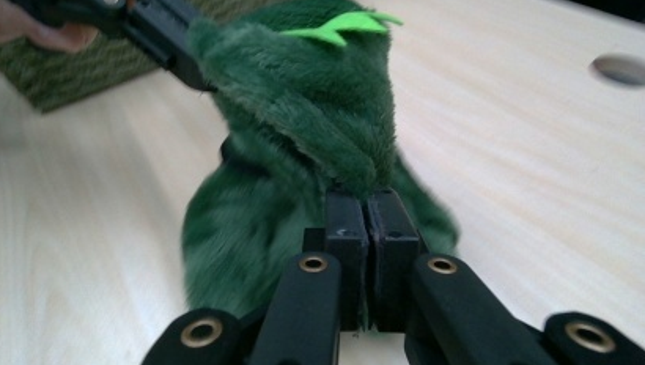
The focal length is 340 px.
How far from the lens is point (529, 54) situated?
0.319m

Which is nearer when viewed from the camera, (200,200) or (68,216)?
(200,200)

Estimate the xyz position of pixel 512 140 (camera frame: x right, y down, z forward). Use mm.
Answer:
(140, -31, 251)

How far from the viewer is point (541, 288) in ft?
0.598

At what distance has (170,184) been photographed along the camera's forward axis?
0.808ft

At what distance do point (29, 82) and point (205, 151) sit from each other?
171 mm

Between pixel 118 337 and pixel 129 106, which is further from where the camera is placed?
pixel 129 106

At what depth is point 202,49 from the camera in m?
0.091

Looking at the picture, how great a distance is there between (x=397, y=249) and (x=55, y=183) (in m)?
0.284

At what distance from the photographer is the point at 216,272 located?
135mm

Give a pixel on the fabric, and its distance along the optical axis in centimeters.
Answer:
[305,114], 9.1 centimeters

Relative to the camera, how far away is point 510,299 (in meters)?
0.180

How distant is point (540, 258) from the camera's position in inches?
7.59

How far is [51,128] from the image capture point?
0.298m

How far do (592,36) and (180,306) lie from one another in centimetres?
42.5

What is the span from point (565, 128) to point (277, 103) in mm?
257

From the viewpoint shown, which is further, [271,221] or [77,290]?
[77,290]

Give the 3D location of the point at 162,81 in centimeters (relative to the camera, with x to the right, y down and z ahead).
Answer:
(-15.4, -9.8, 33.1)
